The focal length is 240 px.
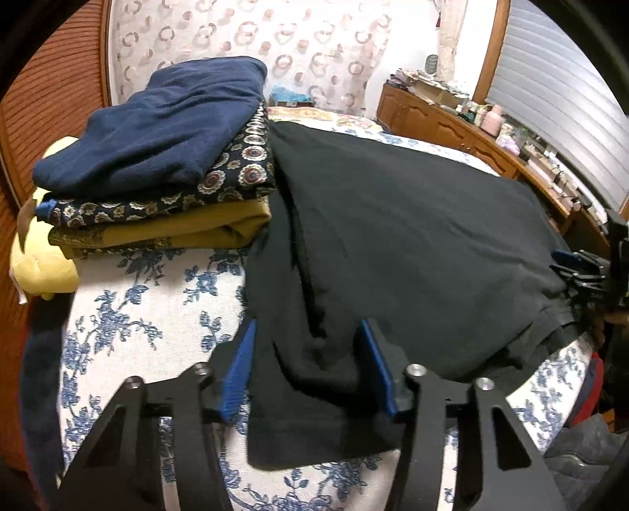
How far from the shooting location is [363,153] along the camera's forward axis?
24.0 cm

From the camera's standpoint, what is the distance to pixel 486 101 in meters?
1.117

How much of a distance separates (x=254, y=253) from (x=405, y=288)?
93mm

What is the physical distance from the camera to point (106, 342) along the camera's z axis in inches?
3.99

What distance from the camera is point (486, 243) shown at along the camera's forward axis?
0.594 ft

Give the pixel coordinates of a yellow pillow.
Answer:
[43, 267]

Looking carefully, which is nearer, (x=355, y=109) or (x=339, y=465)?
(x=339, y=465)

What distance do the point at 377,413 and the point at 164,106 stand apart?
26.2 cm

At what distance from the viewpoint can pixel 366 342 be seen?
99 mm

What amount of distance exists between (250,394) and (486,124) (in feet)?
5.980

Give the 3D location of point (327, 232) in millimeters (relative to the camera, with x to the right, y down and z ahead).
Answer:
(11, -21, 151)

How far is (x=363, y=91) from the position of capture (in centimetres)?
158.0

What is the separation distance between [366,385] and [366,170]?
0.611ft

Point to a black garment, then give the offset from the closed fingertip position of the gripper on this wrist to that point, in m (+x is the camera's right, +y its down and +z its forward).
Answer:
(413,236), offset (0.077, -0.057, 0.038)

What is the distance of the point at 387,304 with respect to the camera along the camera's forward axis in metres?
0.131

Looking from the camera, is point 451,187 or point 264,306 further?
point 451,187

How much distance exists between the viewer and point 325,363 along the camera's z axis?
0.347ft

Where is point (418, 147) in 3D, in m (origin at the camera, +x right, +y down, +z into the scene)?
(0.179, -0.194, 0.337)

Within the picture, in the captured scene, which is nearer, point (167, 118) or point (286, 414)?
point (286, 414)

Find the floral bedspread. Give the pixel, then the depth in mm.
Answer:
[149,315], 119 mm
